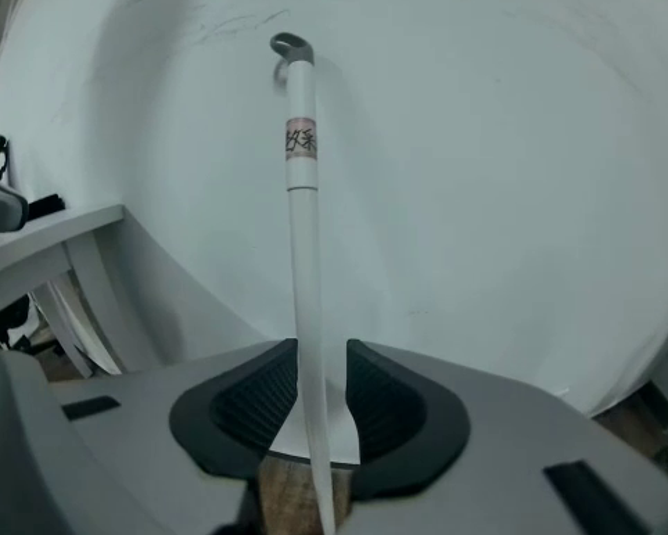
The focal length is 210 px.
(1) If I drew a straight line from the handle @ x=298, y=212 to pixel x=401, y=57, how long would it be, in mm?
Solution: Approx. 151 millimeters.
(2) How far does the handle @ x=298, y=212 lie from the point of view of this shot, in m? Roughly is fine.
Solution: Approx. 0.13 meters.
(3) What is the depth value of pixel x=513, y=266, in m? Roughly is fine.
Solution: Approx. 0.18 meters.
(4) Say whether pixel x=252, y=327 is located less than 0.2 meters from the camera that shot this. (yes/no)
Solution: No.
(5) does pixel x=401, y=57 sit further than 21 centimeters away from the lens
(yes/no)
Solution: No.
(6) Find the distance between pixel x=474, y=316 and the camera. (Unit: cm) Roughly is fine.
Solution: Approx. 21 centimeters.
